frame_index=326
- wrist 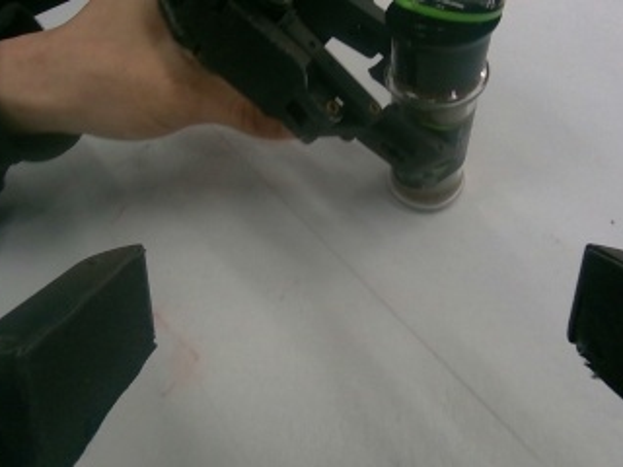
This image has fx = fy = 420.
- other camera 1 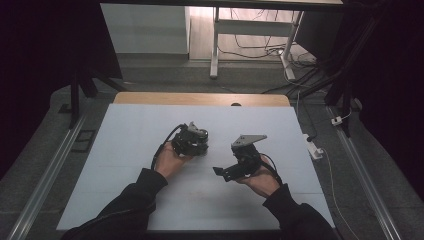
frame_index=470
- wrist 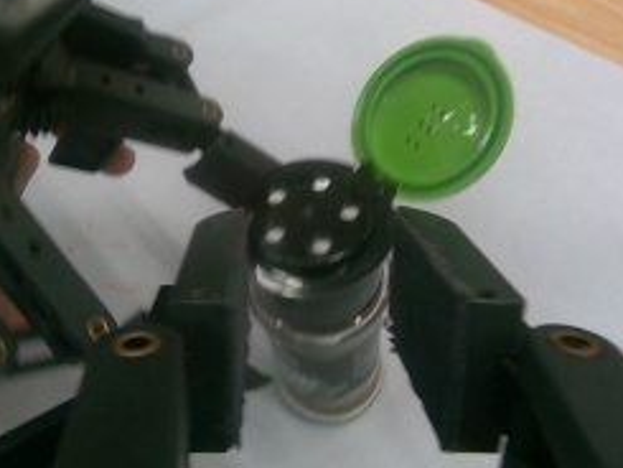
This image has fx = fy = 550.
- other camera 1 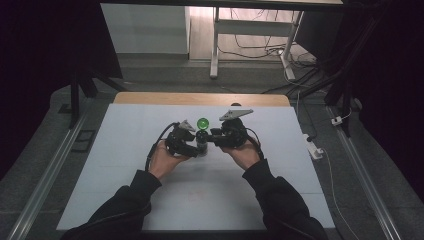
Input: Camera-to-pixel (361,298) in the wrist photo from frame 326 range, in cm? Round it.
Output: 21 centimetres
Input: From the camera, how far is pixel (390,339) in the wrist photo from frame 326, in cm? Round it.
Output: 20 centimetres
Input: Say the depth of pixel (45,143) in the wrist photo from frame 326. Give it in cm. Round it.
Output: 20 centimetres
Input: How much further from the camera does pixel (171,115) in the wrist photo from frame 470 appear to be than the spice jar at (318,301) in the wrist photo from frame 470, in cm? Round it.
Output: 3 centimetres
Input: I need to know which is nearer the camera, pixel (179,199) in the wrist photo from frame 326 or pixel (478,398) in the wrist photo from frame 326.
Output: pixel (478,398) in the wrist photo from frame 326
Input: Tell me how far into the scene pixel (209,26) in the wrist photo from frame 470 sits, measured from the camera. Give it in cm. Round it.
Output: 35 centimetres
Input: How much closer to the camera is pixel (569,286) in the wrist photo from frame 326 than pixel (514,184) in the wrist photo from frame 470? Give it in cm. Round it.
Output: 7 centimetres
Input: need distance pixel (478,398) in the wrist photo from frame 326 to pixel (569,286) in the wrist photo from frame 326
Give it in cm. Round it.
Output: 7 centimetres
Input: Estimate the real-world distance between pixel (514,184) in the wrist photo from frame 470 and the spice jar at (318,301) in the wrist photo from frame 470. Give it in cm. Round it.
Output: 17 centimetres
